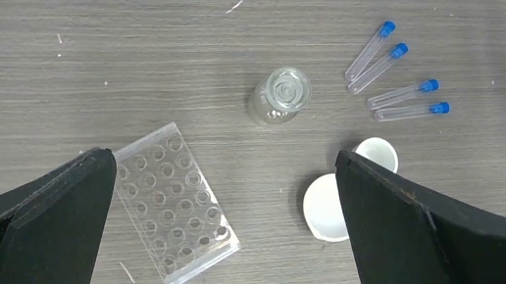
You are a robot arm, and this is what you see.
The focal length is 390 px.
<question>If the arm jogs its gripper a bit to the right in the camera image, does that move it toward or away from the blue cap at 442,107?</question>
<answer>Toward.</answer>
<question>Turning the photo 90 degrees so its right edge becomes the bottom, would the blue cap at 442,107 be above or below the gripper?</question>
<answer>Below.</answer>
